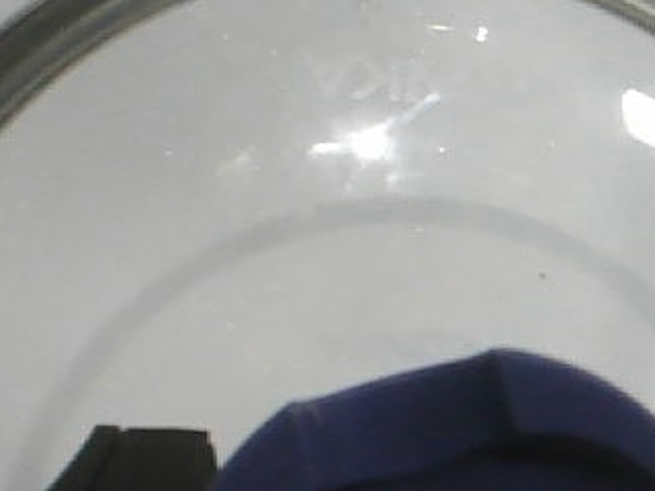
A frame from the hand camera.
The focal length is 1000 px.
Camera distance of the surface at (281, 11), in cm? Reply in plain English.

20.8 centimetres.

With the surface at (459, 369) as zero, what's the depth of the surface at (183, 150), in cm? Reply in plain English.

Roughly 12.5 centimetres.

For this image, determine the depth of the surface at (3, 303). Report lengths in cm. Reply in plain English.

Its depth is about 21.8 centimetres.

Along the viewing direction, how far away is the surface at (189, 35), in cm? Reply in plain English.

It's roughly 21.0 centimetres from the lens.

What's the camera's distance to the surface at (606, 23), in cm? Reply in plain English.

20.3 centimetres, roughly.

